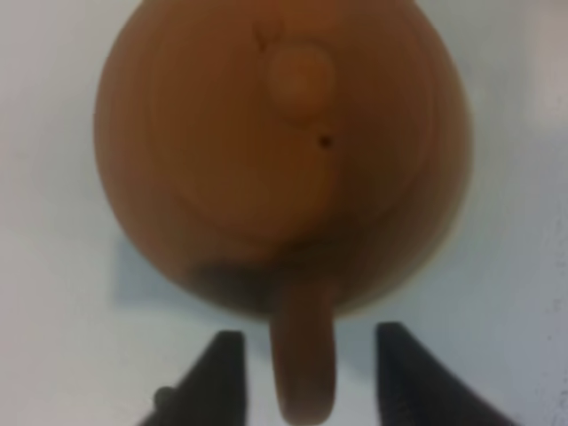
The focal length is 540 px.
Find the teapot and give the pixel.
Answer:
[284,151]

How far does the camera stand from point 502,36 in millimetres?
173

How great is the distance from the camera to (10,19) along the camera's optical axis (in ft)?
0.554

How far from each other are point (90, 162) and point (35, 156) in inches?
0.65

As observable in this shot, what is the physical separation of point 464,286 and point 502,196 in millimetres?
31

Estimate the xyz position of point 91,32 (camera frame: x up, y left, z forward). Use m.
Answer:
(0.056, 0.060, 0.169)

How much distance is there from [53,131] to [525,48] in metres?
0.150

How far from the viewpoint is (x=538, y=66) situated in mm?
173

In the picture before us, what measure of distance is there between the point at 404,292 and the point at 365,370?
27mm

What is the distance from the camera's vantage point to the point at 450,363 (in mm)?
169

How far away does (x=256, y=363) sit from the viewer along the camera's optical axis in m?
0.167

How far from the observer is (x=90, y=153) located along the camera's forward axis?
0.168 meters

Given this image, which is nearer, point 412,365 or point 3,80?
point 412,365

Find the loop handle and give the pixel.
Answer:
(303, 354)

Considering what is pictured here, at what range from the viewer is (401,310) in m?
0.169

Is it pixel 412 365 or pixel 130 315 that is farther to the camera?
pixel 130 315

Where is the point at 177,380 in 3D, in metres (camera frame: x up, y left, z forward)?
(-0.051, 0.033, 0.166)

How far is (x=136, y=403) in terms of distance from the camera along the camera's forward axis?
16.5 centimetres
